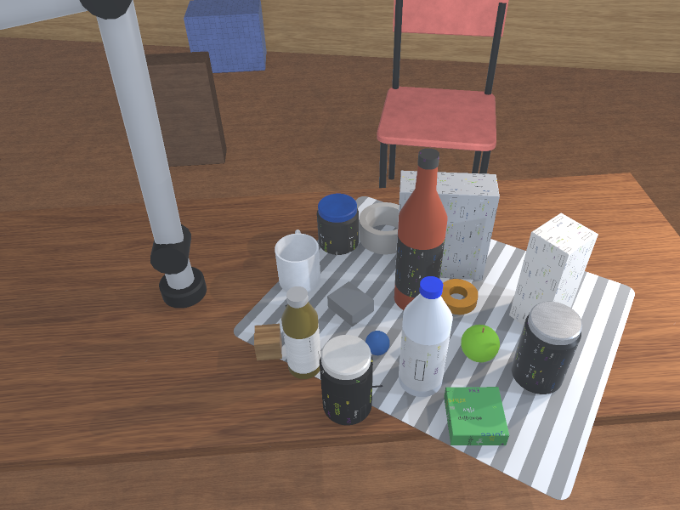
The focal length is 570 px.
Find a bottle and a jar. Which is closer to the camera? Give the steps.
Bottle: pixel (420, 232), depth: about 86.6 cm
Jar: pixel (346, 379), depth: about 75.7 cm
Compare the depths: 75.7 < 86.6
Closer to the camera: jar
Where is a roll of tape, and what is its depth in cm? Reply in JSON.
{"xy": [377, 218], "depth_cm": 115.5}
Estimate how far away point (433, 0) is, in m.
2.132
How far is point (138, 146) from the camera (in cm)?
80.5
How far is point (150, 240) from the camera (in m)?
1.151
